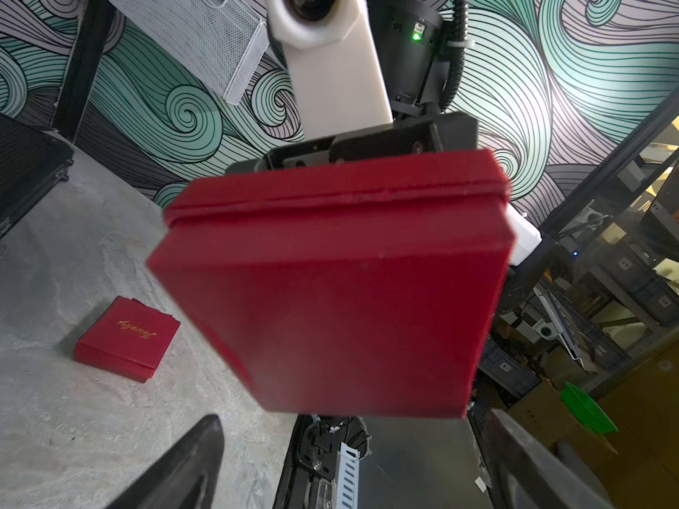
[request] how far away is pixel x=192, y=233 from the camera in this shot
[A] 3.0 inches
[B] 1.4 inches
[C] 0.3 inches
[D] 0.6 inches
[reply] [A] 3.0 inches
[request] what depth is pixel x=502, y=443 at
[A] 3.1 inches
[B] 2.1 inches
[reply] [A] 3.1 inches
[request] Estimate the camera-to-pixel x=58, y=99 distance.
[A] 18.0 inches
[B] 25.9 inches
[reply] [B] 25.9 inches
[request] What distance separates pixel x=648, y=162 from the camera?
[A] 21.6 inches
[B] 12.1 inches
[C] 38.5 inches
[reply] [A] 21.6 inches
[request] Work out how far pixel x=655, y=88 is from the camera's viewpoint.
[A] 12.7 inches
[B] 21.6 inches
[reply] [B] 21.6 inches
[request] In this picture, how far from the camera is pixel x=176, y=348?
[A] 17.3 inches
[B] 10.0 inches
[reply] [A] 17.3 inches
